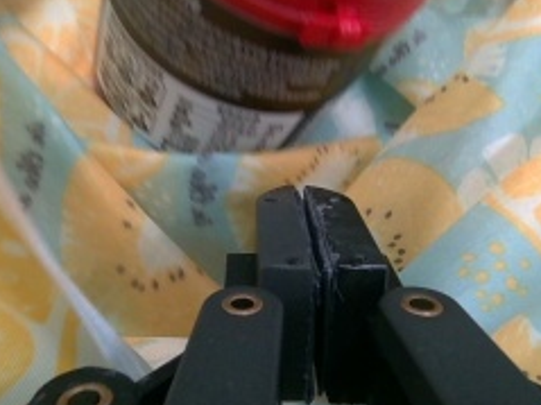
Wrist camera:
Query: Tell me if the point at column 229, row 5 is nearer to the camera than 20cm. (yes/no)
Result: yes
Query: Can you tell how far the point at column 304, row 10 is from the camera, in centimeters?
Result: 8.0cm
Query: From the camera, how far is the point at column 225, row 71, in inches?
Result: 3.7in
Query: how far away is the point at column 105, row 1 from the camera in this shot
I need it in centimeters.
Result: 10.4cm
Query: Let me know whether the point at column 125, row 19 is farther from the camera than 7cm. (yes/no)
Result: yes
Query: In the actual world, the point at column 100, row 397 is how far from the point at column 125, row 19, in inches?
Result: 2.8in
